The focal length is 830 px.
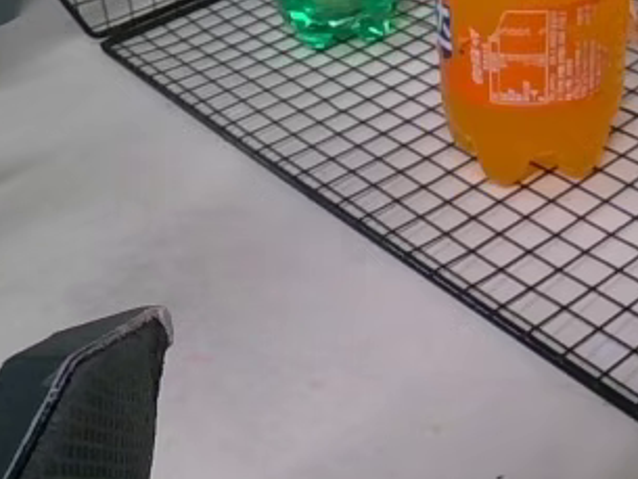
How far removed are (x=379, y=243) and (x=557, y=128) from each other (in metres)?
0.070

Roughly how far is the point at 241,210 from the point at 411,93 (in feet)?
0.322

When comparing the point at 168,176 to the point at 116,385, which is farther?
the point at 168,176

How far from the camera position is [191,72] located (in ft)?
1.321

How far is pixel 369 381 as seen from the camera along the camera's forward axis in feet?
0.766

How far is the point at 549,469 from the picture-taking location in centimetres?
19.9

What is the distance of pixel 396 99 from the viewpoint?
356 mm

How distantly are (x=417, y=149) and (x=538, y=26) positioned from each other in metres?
0.087

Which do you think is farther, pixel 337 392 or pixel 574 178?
pixel 574 178

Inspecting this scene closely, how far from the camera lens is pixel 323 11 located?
37.7 centimetres

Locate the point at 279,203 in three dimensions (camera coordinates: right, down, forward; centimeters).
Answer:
(-1.4, -1.3, 31.0)

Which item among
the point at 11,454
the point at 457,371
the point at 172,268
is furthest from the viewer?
the point at 172,268

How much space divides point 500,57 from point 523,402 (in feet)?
0.355

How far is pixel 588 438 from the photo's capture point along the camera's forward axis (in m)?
0.204

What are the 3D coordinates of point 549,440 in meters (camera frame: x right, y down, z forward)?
(0.060, 0.052, 0.206)

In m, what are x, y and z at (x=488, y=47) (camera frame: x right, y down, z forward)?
(0.053, -0.060, 0.257)

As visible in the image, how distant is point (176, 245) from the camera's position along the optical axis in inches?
11.82

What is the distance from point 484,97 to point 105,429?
21.3cm

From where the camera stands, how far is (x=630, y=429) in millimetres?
204

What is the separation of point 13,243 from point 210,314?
0.095m

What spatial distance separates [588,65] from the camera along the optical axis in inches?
10.04

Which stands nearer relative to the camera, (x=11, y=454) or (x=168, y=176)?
(x=11, y=454)

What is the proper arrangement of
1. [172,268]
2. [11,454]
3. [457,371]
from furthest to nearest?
[172,268]
[457,371]
[11,454]
